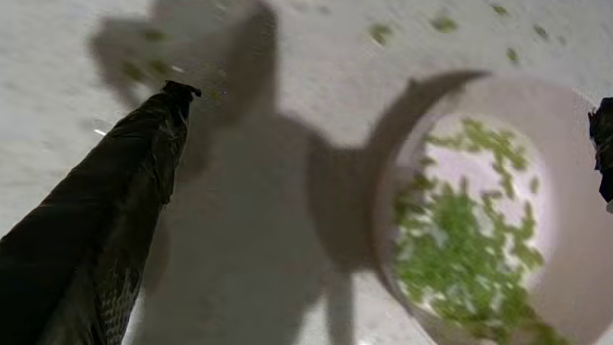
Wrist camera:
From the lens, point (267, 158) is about 23 centimetres away.
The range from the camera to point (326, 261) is 24 centimetres.
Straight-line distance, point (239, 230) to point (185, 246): 2 centimetres.
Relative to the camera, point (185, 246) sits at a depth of 22 centimetres.
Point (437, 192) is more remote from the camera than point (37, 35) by 4 centimetres.
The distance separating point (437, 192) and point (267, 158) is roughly 8 centimetres.
